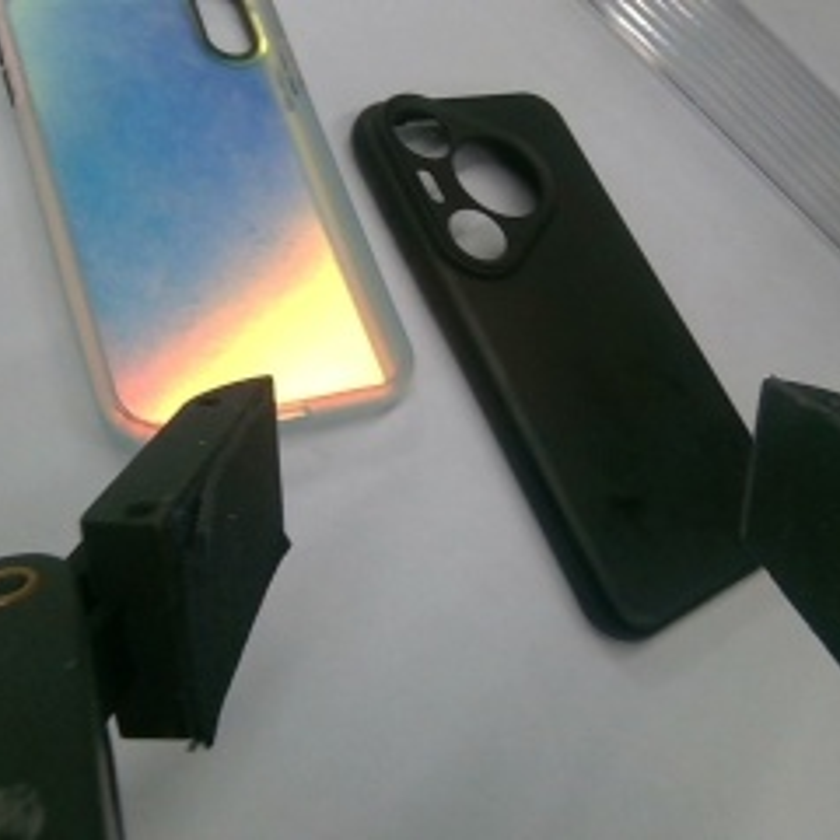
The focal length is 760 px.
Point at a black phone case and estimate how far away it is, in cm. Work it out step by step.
Location: (621, 428)
Edge pixels: (451, 98), (704, 597)
Apparent size = sqrt((704 - 451)^2 + (597 - 98)^2) = 559 px
Actual size: about 16.2 cm
Depth = focal length * actual size / apparent size = 760 * 16.2 / 559 = 22.0 cm
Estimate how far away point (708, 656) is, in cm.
19.8
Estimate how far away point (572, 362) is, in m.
0.21
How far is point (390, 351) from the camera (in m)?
0.20
